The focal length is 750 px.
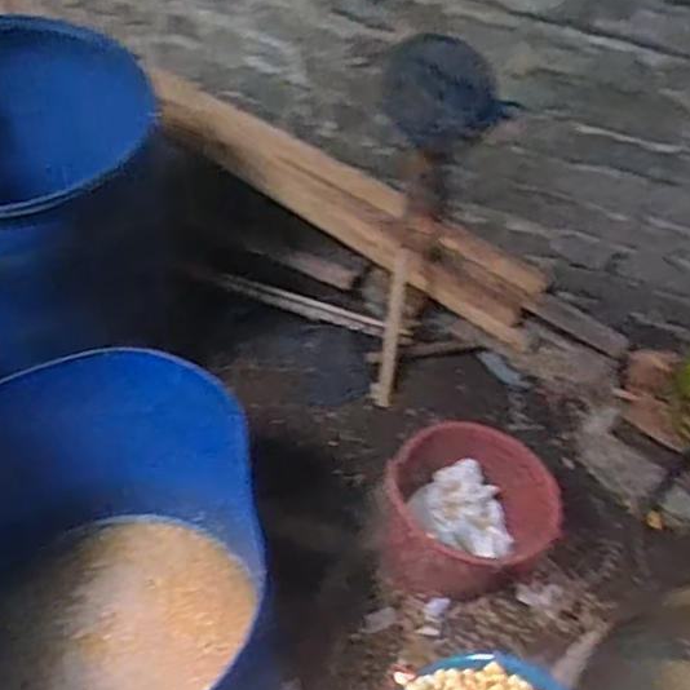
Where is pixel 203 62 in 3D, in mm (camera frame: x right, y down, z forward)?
(-336, -668, 1799)

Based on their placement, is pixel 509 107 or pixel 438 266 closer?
pixel 509 107

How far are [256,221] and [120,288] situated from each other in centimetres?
37.7

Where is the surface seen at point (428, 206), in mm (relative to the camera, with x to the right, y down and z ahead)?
(199, -334, 1850)

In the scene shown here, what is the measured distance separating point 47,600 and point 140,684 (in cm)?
24.5

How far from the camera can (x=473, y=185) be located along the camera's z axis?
5.903 feet

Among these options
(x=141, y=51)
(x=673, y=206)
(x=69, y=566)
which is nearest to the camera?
(x=69, y=566)

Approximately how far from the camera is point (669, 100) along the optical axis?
1.502 m

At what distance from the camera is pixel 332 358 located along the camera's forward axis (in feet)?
6.076

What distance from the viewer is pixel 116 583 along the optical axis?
1436 millimetres

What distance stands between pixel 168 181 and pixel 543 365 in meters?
1.032

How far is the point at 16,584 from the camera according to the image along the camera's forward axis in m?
1.379

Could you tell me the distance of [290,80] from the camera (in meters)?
1.751

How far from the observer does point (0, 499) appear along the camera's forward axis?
1378 millimetres

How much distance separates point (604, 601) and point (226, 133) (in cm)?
134.8

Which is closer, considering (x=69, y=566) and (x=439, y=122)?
(x=69, y=566)

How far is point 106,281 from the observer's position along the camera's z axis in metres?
1.798

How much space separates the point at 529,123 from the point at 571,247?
1.038ft

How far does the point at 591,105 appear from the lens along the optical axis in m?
1.579

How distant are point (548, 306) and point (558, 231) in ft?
0.652

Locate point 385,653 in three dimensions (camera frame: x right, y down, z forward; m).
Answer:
(0.075, 0.565, 1.360)

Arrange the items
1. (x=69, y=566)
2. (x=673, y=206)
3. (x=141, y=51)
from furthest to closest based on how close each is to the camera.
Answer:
1. (x=141, y=51)
2. (x=673, y=206)
3. (x=69, y=566)

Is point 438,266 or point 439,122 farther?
point 438,266
